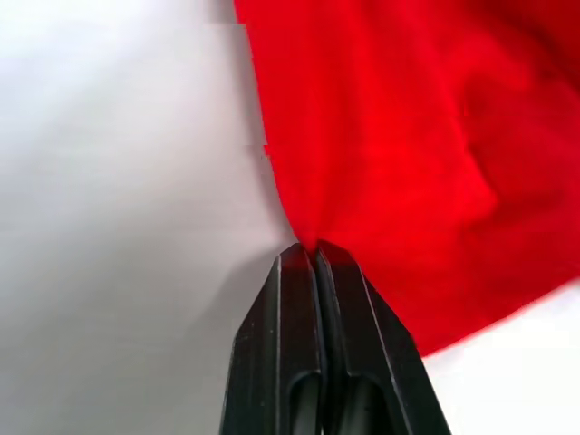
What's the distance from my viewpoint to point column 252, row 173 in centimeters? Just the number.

10.0

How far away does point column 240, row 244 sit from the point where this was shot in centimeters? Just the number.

9.6

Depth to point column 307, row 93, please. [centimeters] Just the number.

10.4

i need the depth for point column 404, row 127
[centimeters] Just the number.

10.9

